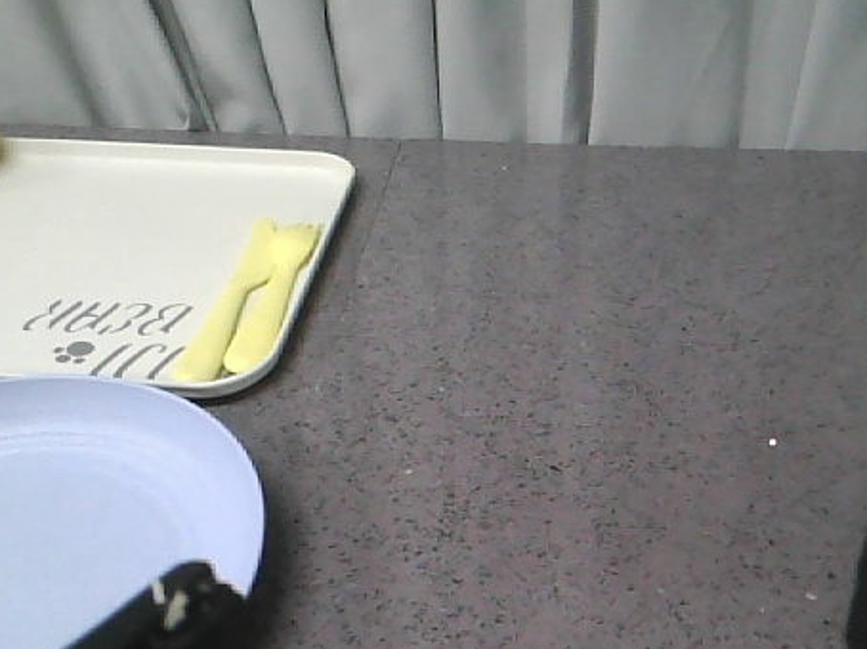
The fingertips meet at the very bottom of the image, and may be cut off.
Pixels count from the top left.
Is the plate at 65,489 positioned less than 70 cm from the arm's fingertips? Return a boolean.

true

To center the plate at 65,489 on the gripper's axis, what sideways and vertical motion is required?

left by 20.3 cm, then down by 12.6 cm

